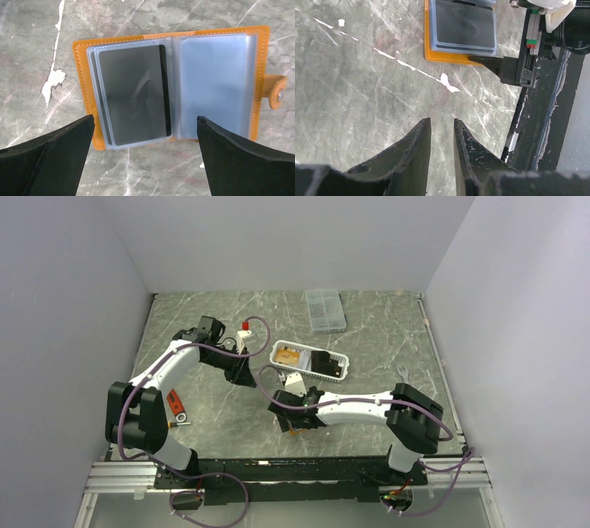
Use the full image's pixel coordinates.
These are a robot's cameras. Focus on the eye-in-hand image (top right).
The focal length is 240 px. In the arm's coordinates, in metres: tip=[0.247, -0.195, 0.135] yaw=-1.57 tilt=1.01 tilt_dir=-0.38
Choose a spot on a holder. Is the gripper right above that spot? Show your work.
Holder: at (462, 15)
Going straight down, the gripper lands at: (385, 112)
Error right in the picture ≈ 0.085 m
Error up in the picture ≈ 0.116 m
Picture right, in the arm's axes = (cos(yaw), sin(yaw)) = (cos(-1.57), sin(-1.57)) = (0.001, -1.000)
Picture up, in the arm's axes = (-sin(yaw), cos(yaw)) = (1.000, 0.001)
Move = error right × picture right + error up × picture up = 0.085 × (0.001, -1.000) + 0.116 × (1.000, 0.001) = (0.116, -0.085) m
New position = tip + move = (0.247, -0.195) + (0.116, -0.085) = (0.363, -0.280) m
Distance to move = √(0.116² + (-0.085)²) = 0.144 m
Lined up (within 0.02 m)? 0.144 ≥ 0.02, so no
